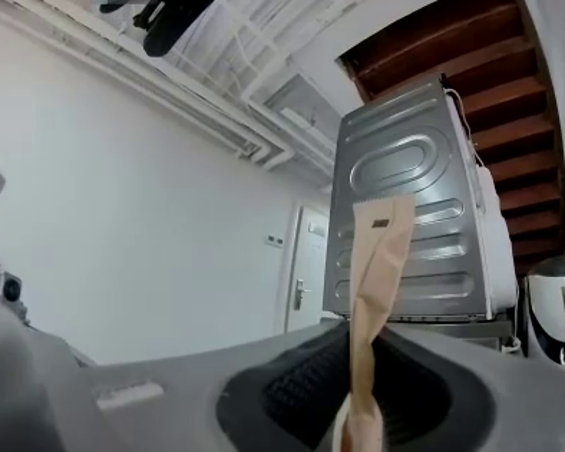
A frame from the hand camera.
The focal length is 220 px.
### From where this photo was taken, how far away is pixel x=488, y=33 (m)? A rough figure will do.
0.62 m

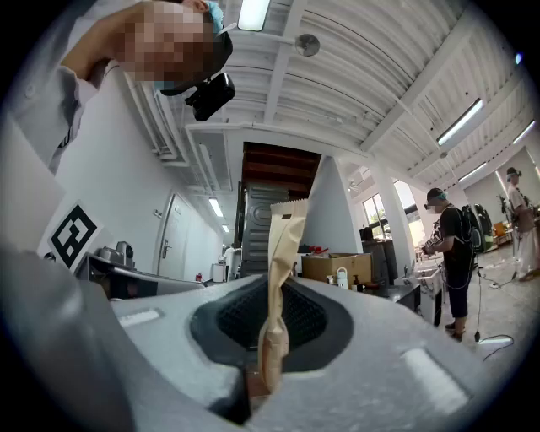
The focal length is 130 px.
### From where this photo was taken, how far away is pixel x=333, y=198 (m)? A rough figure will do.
1.85 m

